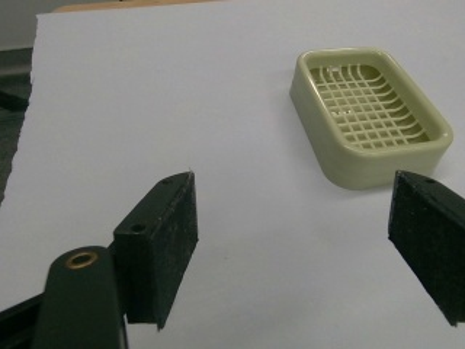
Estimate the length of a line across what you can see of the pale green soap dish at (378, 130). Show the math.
True size ~ 9.3 cm
Opposite edges: (310, 138), (421, 90)
Apparent size = sqrt((421 - 310)**2 + (138 - 90)**2) = 121 px
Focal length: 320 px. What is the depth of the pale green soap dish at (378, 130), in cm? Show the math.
Depth = focal length * true size / apparent size = 320 * 9.3 / 121 = 24.6 cm
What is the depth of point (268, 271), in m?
0.178
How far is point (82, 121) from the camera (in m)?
0.246
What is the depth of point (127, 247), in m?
0.068
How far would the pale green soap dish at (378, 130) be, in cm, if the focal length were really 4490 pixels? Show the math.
Depth = focal length * true size / apparent size = 4490 * 9.3 / 121 = 345.1 cm
